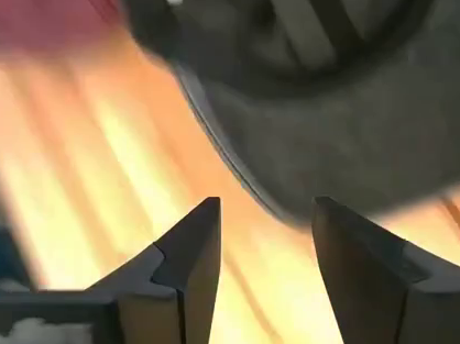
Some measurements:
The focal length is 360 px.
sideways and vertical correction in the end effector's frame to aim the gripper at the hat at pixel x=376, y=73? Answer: 2.7 inches to the right, 1.2 inches up
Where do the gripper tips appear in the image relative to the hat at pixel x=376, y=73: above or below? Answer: below
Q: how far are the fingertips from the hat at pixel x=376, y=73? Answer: 5.3 inches
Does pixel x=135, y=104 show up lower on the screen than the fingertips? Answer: no
